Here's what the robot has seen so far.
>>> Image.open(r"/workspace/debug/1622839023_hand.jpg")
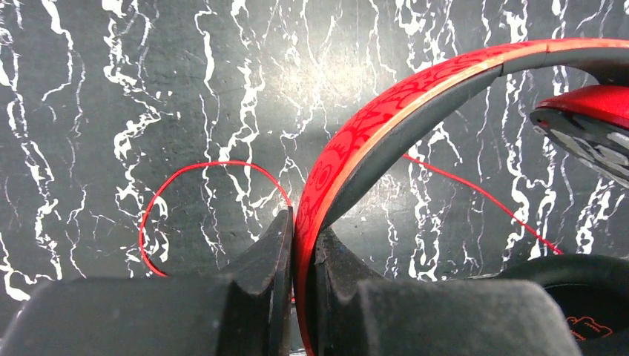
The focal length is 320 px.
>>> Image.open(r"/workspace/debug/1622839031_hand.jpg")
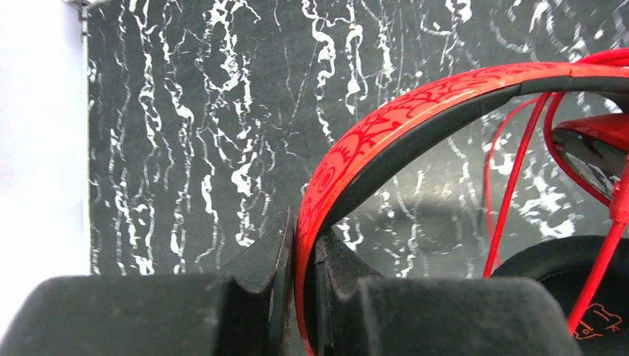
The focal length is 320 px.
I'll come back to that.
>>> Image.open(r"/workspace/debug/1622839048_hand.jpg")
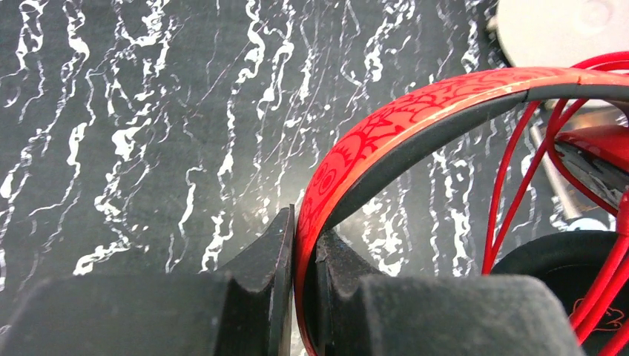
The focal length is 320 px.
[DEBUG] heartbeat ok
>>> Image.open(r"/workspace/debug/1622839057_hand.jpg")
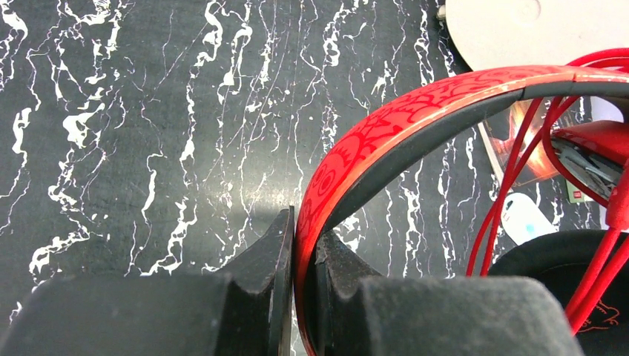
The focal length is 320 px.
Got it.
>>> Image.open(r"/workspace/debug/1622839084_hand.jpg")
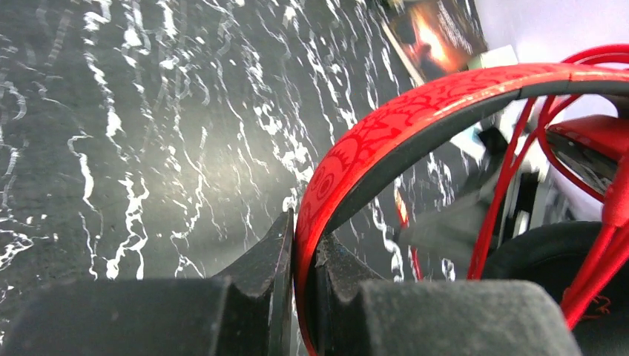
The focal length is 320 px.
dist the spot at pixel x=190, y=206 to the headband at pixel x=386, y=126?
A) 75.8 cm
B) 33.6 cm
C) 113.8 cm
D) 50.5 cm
B
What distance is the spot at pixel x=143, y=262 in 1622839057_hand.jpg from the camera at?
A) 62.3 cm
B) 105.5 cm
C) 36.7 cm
C
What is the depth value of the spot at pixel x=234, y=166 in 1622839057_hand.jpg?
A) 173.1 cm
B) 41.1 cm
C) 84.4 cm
B
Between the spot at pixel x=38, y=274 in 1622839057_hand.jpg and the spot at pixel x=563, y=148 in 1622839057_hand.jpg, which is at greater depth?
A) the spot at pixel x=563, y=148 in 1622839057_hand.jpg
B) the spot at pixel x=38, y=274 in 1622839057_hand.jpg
B
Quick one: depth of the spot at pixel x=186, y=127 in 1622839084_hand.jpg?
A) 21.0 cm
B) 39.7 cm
B
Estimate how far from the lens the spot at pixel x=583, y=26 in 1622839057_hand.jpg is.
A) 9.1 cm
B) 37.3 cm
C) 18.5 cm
B
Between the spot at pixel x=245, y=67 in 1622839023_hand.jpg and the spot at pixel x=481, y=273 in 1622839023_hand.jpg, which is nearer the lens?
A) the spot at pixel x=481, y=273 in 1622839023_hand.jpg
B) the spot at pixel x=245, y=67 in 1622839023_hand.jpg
B
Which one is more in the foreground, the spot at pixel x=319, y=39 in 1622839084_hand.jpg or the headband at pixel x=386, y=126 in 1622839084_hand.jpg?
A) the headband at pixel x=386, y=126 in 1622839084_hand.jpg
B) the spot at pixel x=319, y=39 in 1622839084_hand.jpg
A
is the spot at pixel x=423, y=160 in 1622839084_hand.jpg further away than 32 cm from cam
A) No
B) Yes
B
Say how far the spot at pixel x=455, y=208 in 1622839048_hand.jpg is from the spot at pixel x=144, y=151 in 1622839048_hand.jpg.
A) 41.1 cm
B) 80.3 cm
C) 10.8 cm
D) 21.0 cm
A
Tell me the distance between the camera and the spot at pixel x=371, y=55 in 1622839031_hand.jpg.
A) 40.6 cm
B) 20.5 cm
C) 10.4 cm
A
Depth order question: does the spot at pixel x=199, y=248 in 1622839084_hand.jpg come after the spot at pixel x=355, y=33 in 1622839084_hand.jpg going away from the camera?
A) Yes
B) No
B
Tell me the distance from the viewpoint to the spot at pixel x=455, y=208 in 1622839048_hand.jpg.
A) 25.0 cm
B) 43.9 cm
B
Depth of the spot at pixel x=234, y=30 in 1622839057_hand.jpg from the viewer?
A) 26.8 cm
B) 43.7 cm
B
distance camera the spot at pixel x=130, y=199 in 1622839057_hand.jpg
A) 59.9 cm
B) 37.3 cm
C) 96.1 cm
B
